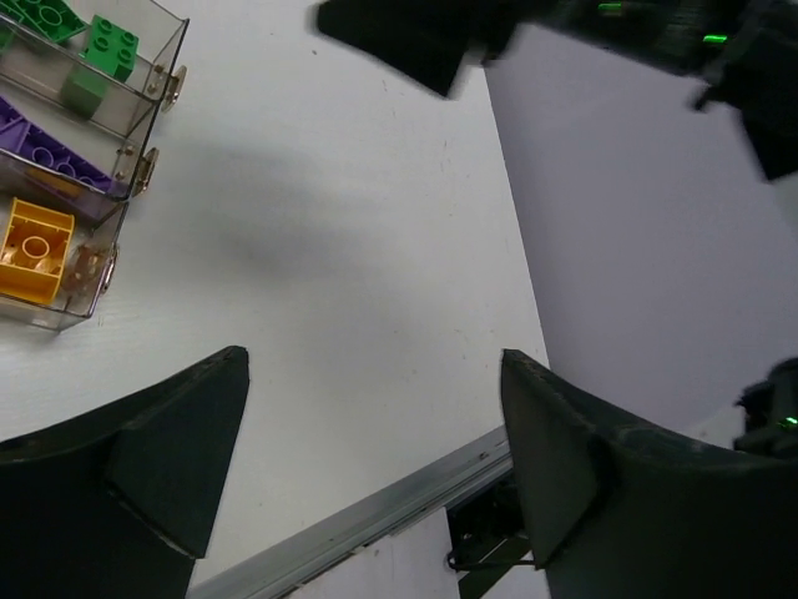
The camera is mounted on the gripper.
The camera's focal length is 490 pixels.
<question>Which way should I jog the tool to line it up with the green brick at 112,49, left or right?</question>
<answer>The side of the gripper that the green brick at 112,49 is on is the left.</answer>
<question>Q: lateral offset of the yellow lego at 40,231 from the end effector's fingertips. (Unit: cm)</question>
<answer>The horizontal offset in the image from the tool tip to the yellow lego at 40,231 is 20.7 centimetres left.</answer>
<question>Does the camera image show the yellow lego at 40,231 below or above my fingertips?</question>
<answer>In the camera image, the yellow lego at 40,231 is above the fingertips.</answer>
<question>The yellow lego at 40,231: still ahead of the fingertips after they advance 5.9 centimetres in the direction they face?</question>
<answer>Yes</answer>
